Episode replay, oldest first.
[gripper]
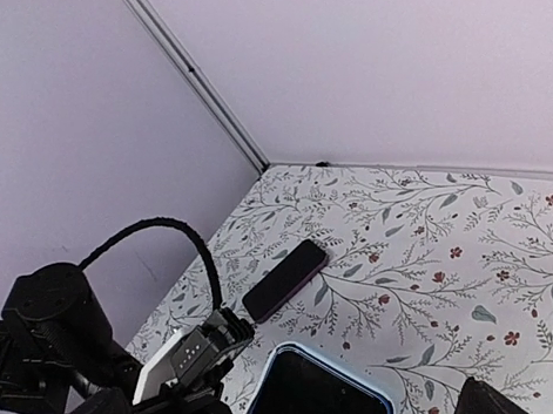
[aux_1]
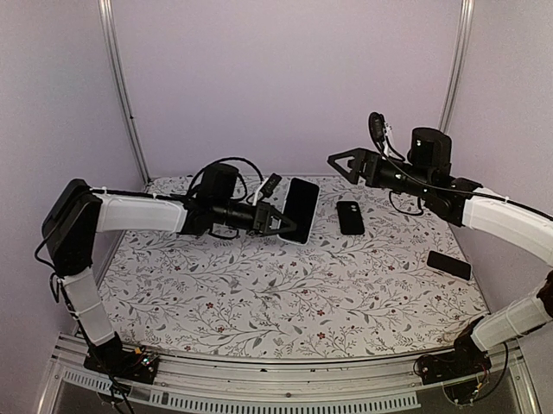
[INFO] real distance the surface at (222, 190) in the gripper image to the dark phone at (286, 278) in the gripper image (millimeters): 372
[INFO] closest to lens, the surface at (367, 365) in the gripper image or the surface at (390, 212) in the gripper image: surface at (367, 365) in the gripper image
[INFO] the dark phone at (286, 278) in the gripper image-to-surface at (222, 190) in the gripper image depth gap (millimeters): 313
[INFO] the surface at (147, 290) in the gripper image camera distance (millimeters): 804
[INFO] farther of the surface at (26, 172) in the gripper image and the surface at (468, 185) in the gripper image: surface at (26, 172) in the gripper image
